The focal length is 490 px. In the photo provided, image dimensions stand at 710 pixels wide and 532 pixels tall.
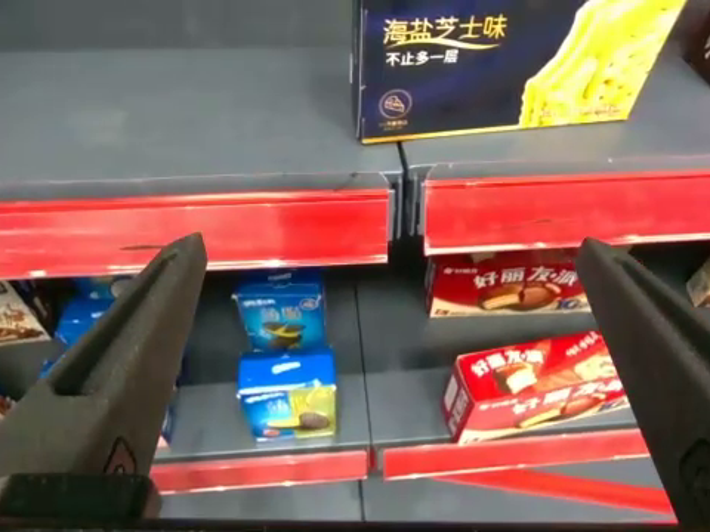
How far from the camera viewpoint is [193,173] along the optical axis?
0.783ft

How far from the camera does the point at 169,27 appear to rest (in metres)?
0.353

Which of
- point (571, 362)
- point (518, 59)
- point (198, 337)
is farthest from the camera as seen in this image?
point (198, 337)

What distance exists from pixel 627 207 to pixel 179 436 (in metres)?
0.528

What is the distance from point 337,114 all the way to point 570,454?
52.0 centimetres

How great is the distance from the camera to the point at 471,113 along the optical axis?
24.9 cm

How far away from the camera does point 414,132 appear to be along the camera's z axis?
0.831 feet

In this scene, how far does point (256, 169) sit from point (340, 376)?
42.6cm

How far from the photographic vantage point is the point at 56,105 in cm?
28.4

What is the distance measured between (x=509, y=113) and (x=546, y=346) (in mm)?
334

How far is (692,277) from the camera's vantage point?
2.222 feet

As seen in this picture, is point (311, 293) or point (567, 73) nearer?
point (567, 73)

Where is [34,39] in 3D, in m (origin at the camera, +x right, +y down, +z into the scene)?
(-0.227, -0.161, 0.343)

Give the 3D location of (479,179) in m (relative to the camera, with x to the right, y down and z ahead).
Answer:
(0.062, -0.043, 0.239)

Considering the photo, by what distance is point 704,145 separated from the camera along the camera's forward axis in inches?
9.87

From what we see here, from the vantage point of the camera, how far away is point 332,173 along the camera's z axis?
23.6cm

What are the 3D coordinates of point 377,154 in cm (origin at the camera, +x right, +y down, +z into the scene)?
(1.2, -5.8, 25.0)

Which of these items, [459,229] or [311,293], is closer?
[459,229]

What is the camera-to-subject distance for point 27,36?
345 millimetres

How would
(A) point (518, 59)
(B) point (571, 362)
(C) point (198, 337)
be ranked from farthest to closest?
(C) point (198, 337), (B) point (571, 362), (A) point (518, 59)

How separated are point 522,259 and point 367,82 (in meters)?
0.414

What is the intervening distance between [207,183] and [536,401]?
41.7 cm

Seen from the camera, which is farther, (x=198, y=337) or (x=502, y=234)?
(x=198, y=337)
